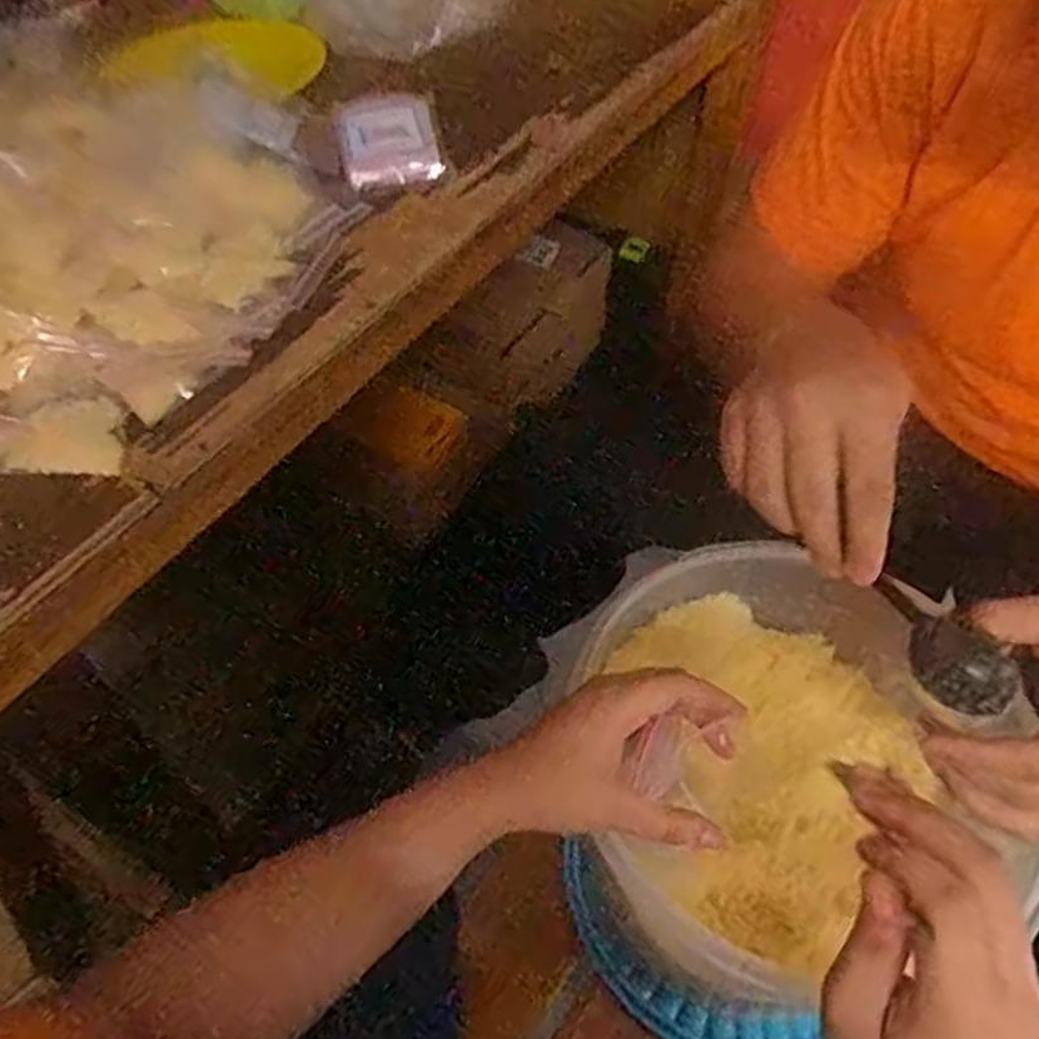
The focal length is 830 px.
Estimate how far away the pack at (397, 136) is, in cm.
68.8
